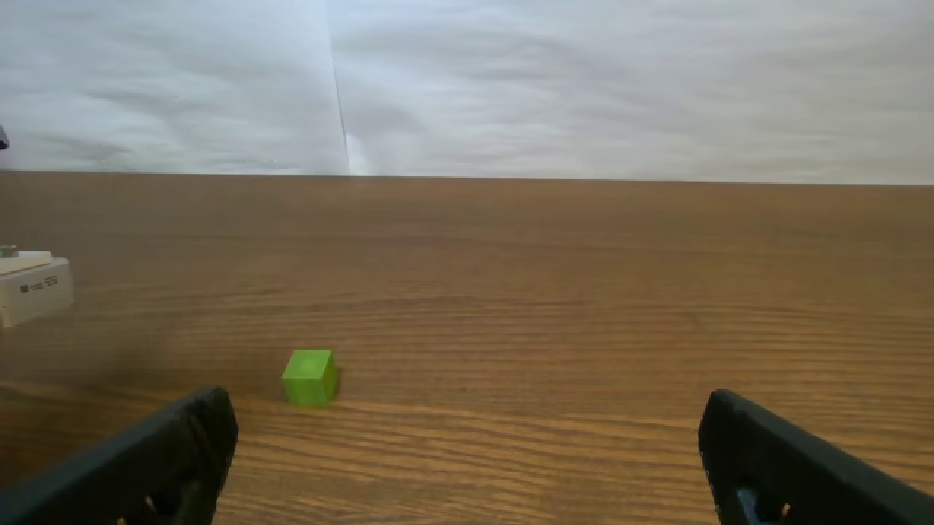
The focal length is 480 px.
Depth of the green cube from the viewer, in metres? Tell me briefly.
The green cube sits 0.305 metres from the camera.

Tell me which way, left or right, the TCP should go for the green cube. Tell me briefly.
To center on the green cube, the arm must translate left.

